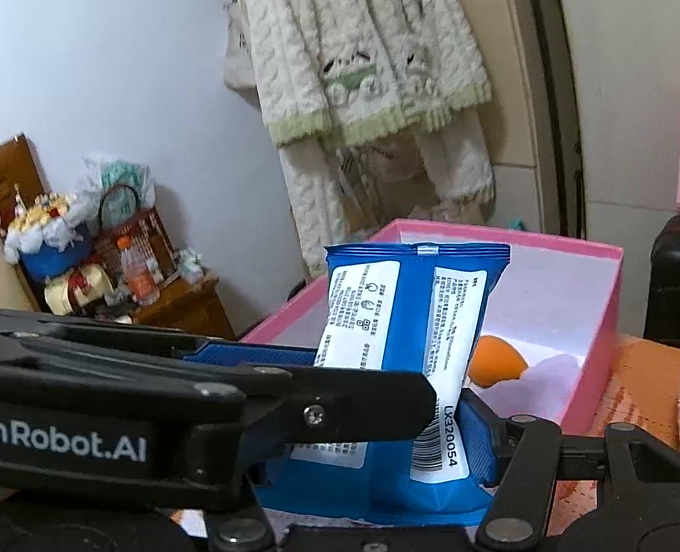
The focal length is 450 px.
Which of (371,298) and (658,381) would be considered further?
(658,381)

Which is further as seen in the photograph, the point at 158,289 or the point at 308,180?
the point at 158,289

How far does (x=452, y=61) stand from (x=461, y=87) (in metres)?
0.07

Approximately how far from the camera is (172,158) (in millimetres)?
1319

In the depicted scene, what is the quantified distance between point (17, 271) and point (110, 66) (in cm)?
64.4

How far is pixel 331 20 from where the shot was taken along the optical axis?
2.686 ft

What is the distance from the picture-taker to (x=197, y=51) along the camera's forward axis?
126.4 centimetres

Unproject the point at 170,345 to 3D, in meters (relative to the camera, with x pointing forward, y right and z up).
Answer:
(0.150, -0.060, -0.024)

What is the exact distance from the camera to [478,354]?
0.33m

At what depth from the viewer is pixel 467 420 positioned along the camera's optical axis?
0.385 feet

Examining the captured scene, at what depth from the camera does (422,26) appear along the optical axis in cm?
93.5

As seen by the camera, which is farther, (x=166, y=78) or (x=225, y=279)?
(x=225, y=279)

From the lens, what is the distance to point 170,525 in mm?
59

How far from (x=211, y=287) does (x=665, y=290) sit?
1007mm

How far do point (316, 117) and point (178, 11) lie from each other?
78.9cm

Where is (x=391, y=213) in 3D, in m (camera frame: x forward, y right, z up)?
(1.513, 0.171, 0.210)

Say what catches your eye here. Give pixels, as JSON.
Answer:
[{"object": "box", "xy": [600, 315]}]

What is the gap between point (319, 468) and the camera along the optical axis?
0.393 feet
